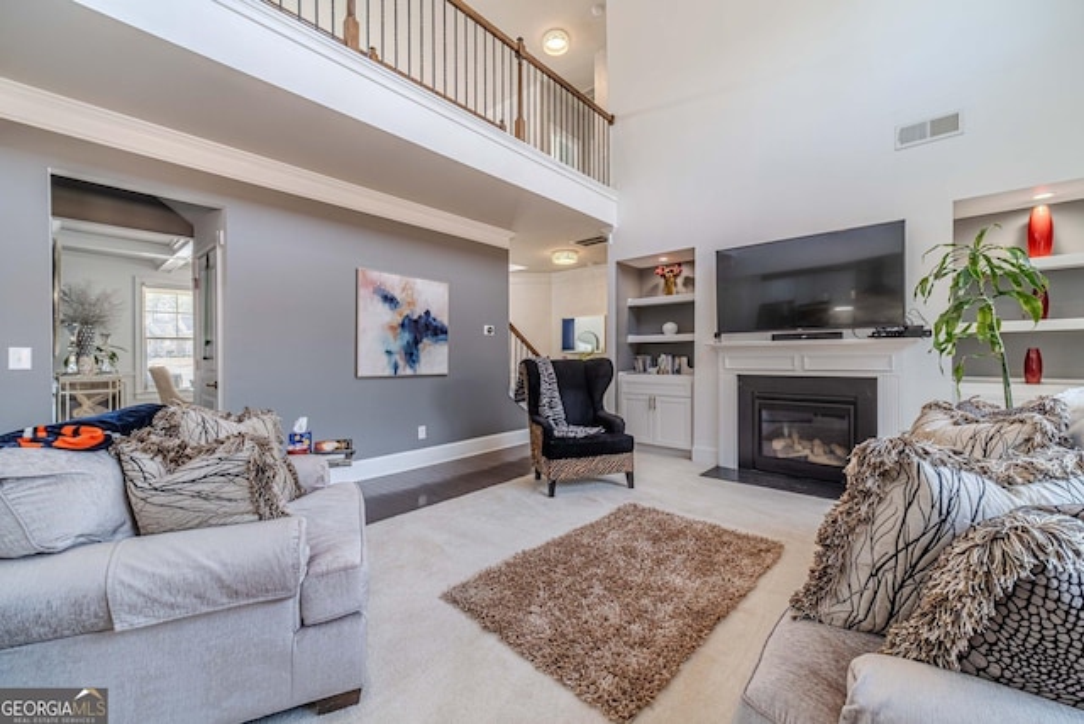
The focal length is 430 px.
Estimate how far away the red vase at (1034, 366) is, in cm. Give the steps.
Edge pixels: (1033, 347), (1033, 384)
Real size ≈ 25.5 cm
Size in the image = 384 - 347 = 37 px
Depth = focal length × real size / size in the image = 430 × 25.5 / 37 = 296.4 cm
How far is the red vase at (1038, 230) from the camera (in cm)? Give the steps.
Edge pixels: (1040, 204), (1040, 257)
Real size ≈ 36.9 cm
Size in the image = 257 - 204 = 53 px
Depth = focal length × real size / size in the image = 430 × 36.9 / 53 = 299.4 cm
